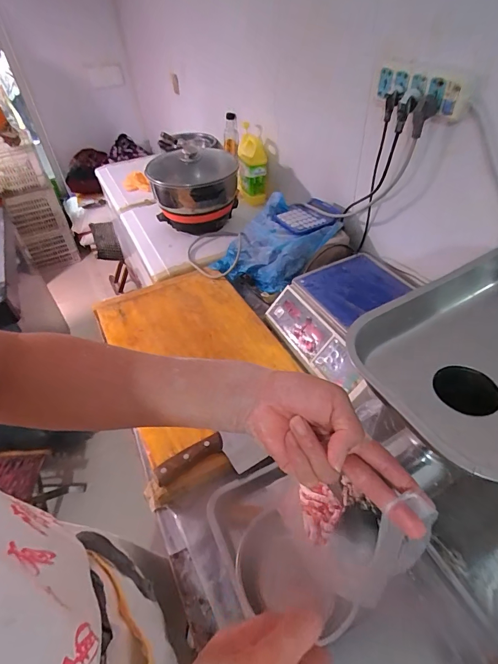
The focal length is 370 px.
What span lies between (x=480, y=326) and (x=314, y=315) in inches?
18.66

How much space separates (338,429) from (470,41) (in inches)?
29.35

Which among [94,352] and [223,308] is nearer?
[94,352]

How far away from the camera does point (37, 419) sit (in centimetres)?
35.2

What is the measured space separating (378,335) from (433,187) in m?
0.587

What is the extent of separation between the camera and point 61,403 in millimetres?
344

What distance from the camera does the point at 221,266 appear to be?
1091mm

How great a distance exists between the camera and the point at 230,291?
39.56 inches

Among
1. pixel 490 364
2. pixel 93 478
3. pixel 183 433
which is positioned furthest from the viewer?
pixel 93 478

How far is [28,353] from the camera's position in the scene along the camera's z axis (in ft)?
1.138

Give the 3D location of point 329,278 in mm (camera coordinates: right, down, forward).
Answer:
(202, -133, 923)

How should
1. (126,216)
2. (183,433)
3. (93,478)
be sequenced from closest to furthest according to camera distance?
(183,433)
(126,216)
(93,478)

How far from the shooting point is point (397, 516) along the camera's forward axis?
0.306 meters

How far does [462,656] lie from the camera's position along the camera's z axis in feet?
1.605

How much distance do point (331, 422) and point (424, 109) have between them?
65.5 cm

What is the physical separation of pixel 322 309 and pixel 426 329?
17.93 inches

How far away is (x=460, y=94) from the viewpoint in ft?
2.019

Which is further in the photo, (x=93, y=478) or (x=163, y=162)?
(x=93, y=478)

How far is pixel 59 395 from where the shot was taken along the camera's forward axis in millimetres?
343

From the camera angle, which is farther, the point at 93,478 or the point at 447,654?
the point at 93,478

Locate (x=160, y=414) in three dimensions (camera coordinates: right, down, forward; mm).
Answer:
(-85, 79, 353)

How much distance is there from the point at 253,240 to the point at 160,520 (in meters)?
0.721

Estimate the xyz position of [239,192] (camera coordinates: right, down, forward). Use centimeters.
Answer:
(-3.7, -53.4, 141.3)
